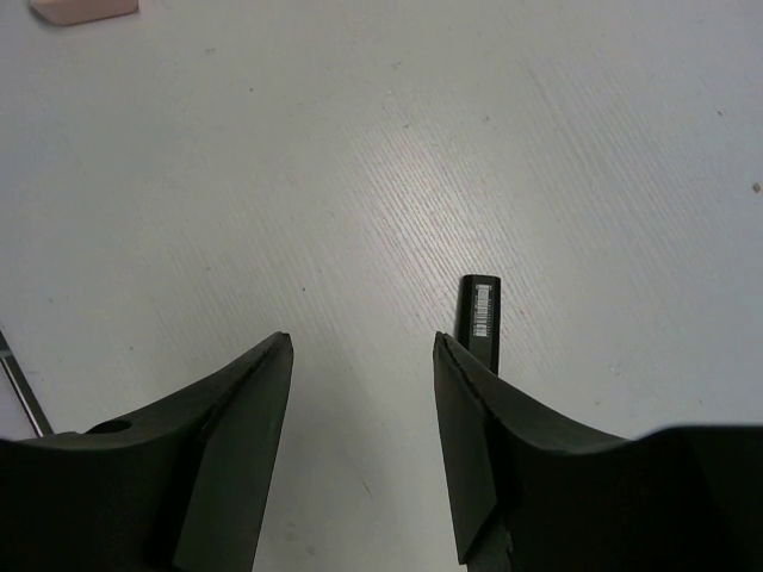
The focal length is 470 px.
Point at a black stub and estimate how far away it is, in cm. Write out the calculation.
Location: (478, 328)
Edge pixels: (458, 323), (498, 324)
Size in the image = sqrt((498 - 458)^2 + (324 - 323)^2) = 40 px
True size: about 2.5 cm
Distance from the camera = focal length * true size / size in the image = 470 * 2.5 / 40 = 29.4 cm
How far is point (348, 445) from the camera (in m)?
0.296
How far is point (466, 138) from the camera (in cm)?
30.7
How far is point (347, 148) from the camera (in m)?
0.305
